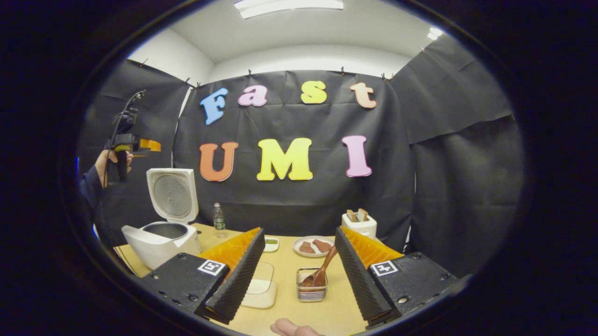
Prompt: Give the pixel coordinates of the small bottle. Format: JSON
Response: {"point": [218, 218]}

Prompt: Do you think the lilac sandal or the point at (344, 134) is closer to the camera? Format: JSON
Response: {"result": null}

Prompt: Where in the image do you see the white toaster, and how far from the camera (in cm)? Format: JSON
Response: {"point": [359, 225], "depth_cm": 52.4}

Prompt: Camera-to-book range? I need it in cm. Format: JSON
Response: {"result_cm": null}

